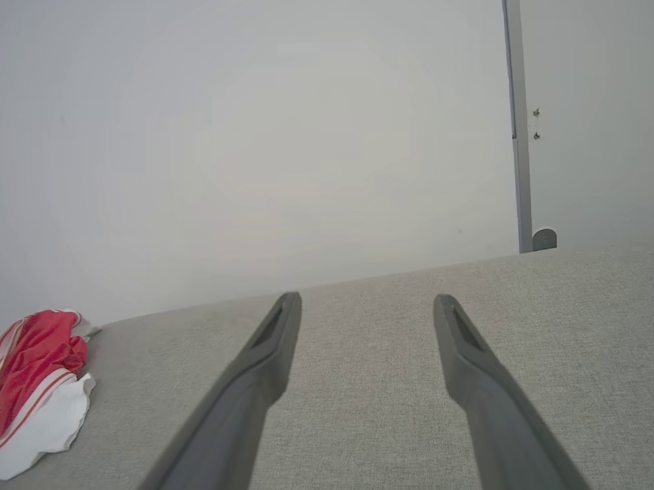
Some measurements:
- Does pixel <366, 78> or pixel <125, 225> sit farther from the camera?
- Farther: pixel <125, 225>
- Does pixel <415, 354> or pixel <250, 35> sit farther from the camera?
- Farther: pixel <250, 35>
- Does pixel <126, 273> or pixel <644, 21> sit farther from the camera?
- Farther: pixel <126, 273>
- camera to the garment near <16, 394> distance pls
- Roughly 16.2 inches from the viewpoint.
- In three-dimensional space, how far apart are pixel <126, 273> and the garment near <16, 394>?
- I'd say 16.9 inches.
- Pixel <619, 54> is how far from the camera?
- 17.8 inches or so.
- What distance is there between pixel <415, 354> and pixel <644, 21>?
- They're about 23.1 inches apart.
